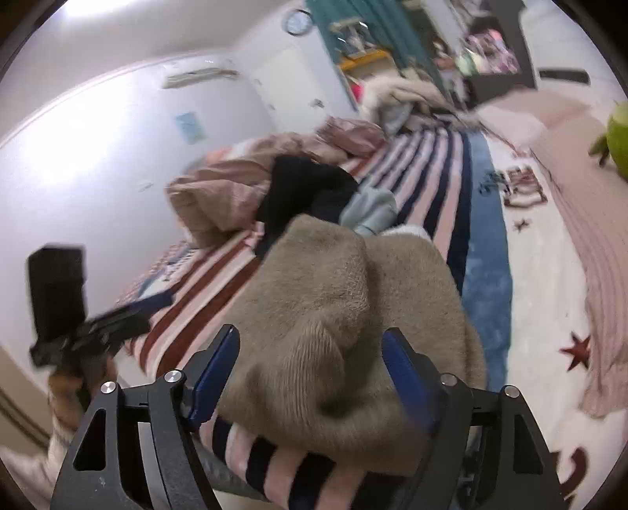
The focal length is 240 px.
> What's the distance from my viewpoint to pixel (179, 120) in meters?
The picture puts pixel (179, 120) at a depth of 2.12 m.
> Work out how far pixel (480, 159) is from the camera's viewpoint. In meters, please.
The range from the camera to pixel (480, 159) is 0.53 m.
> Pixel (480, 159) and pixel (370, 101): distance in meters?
The Euclidean distance from pixel (480, 159) to pixel (370, 101) measures 1.23 m.
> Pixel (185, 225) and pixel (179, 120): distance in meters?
The distance separating pixel (185, 225) and pixel (179, 120) is roughly 2.32 m.
